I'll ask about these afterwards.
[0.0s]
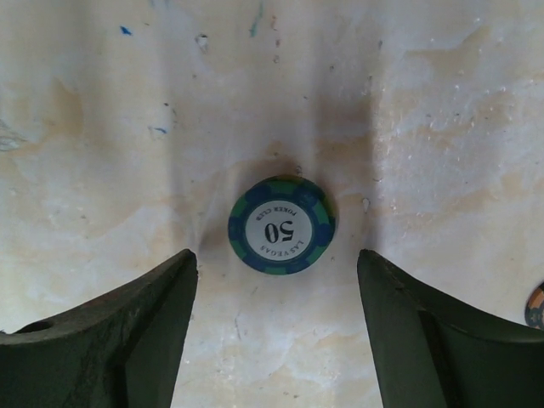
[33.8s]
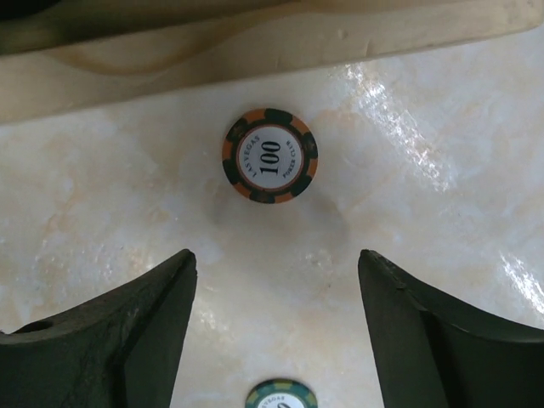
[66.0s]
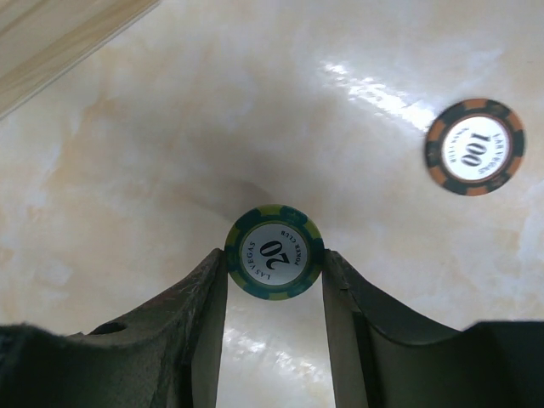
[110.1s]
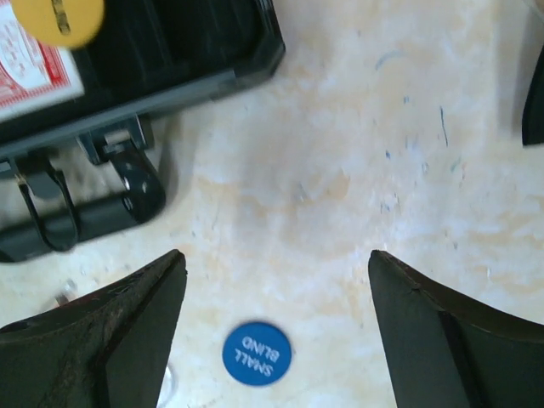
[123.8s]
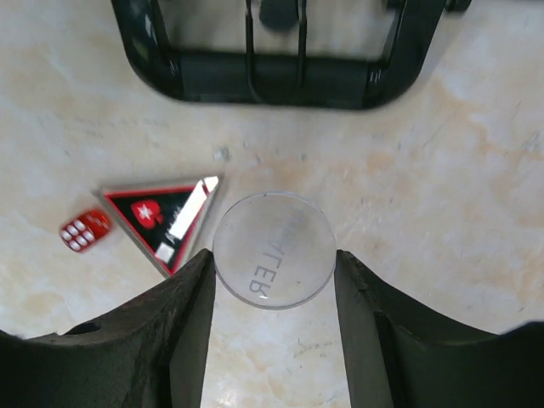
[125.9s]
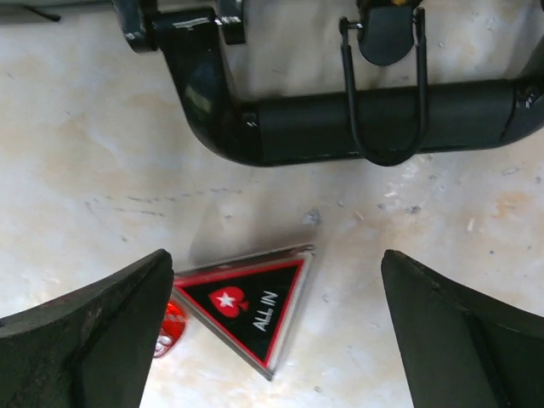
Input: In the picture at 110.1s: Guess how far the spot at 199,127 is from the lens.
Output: 23.8 cm.
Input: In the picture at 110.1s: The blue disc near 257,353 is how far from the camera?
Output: 25.7 cm.
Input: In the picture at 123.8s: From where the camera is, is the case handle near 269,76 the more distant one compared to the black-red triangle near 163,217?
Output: No.
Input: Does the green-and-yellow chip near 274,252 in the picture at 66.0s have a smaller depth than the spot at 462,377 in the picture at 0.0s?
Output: No.
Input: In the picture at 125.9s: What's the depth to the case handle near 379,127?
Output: 12.7 cm.
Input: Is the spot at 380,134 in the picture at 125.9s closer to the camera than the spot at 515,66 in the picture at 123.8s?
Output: Yes.
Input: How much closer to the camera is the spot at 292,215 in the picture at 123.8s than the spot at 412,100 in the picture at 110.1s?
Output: 8.3 cm.
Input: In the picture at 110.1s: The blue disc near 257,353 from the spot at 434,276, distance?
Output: 13.4 cm.
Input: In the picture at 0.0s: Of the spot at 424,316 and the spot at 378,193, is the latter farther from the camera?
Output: Yes.
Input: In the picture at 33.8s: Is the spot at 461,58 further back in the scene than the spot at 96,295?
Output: No.
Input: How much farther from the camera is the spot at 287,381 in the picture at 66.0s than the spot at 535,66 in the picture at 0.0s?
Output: 6.1 cm.
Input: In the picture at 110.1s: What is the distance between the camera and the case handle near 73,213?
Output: 22.6 cm.
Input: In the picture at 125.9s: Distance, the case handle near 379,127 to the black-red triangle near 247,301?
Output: 9.2 cm.
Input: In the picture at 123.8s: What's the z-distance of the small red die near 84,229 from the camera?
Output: 19.5 cm.
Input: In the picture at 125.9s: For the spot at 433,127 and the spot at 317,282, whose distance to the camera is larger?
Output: The spot at 317,282.
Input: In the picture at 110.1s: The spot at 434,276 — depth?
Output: 24.3 cm.
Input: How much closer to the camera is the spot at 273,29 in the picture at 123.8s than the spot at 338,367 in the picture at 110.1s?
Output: 9.1 cm.
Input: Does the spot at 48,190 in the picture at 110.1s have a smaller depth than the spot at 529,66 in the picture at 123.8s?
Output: No.
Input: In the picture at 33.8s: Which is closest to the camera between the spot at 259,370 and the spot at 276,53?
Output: The spot at 276,53.
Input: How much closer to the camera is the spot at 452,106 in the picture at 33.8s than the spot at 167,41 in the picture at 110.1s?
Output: 6.0 cm.
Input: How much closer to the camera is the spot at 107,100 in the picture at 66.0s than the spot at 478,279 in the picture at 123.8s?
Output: 5.5 cm.
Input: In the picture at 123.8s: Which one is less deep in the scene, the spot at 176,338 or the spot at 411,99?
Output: The spot at 176,338.
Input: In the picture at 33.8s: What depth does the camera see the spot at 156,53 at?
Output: 9.5 cm.
